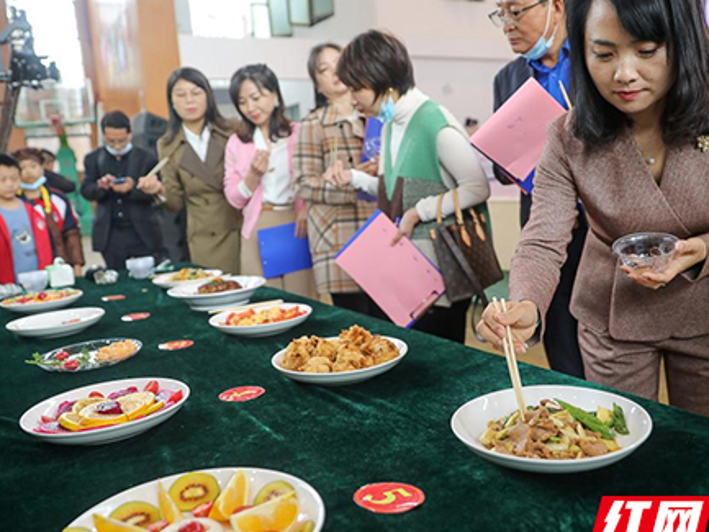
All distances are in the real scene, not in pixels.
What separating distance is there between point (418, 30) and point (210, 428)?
846 centimetres

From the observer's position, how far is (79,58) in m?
11.0

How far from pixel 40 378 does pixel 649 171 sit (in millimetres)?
1267

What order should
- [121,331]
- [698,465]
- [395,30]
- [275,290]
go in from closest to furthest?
[698,465] → [121,331] → [275,290] → [395,30]

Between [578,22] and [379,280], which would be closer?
[578,22]

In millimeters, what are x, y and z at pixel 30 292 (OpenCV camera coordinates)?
(-1201, 99, 2478)

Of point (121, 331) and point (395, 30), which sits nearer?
point (121, 331)

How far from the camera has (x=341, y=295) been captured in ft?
8.36

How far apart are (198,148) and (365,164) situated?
3.23 feet

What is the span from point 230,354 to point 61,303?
3.02 feet

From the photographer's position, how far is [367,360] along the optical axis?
1.14 metres

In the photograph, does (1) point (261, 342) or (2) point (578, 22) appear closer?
(2) point (578, 22)

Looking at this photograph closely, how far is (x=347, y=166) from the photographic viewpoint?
257cm

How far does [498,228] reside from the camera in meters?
4.12

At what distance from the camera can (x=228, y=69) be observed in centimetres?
816

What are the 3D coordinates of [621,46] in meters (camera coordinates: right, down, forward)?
(0.43, -0.35, 1.00)

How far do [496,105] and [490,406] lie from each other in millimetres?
1366

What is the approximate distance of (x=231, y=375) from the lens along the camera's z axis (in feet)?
4.14

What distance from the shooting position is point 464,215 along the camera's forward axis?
6.16 feet

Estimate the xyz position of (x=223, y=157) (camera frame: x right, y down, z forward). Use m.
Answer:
(-0.61, -0.50, 3.04)

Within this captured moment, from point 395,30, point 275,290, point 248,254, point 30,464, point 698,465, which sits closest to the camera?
point 698,465

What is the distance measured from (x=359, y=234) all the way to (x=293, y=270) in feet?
3.16

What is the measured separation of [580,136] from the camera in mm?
1153
